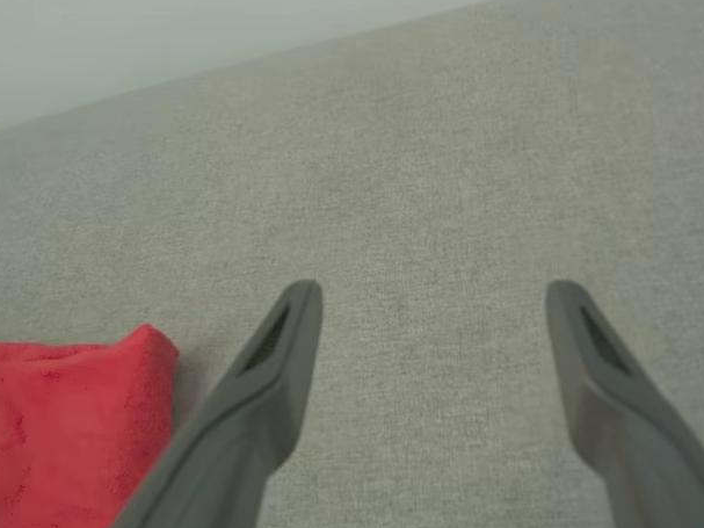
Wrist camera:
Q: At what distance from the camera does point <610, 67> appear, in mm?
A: ~311 mm
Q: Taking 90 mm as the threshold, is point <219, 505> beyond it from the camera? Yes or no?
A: no
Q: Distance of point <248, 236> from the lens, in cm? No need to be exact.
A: ~32 cm
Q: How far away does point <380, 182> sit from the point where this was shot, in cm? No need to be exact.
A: ~31 cm
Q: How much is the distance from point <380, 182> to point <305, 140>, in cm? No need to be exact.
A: ~8 cm
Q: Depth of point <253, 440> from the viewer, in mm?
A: ~78 mm
